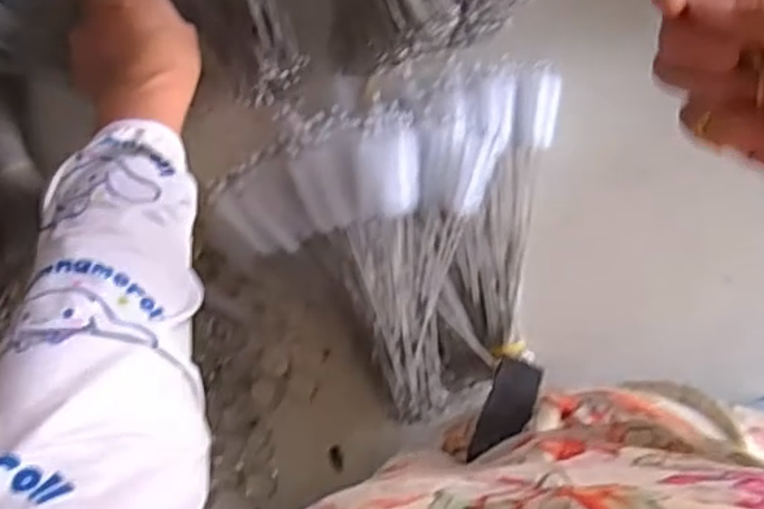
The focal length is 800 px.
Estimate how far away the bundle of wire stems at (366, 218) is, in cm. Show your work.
Opposite edges: (412, 73), (410, 422)
Physical size ≈ 22.9 cm
Size in pixels = √((412 − 410)² + (422 − 73)²) = 349 px
Depth = focal length × physical size ÷ size in pixels = 800 × 22.9 ÷ 349 = 52.5 cm
